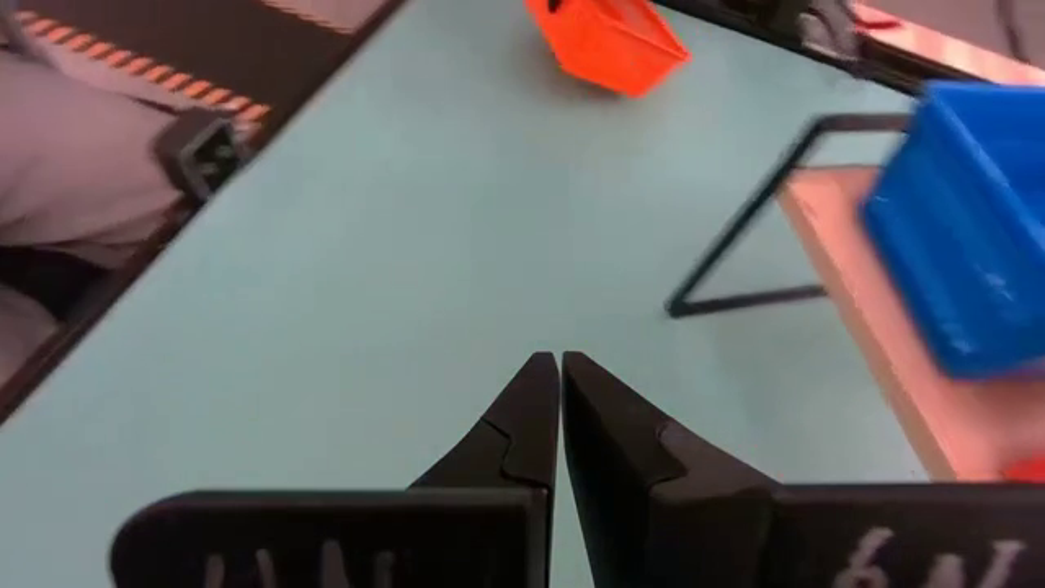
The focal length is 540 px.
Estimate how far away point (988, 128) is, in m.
0.219
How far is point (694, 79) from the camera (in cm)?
53.5
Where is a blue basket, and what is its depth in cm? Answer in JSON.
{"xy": [952, 211], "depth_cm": 20.0}
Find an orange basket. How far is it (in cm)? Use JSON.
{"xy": [614, 43], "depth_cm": 43.5}
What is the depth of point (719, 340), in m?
0.384
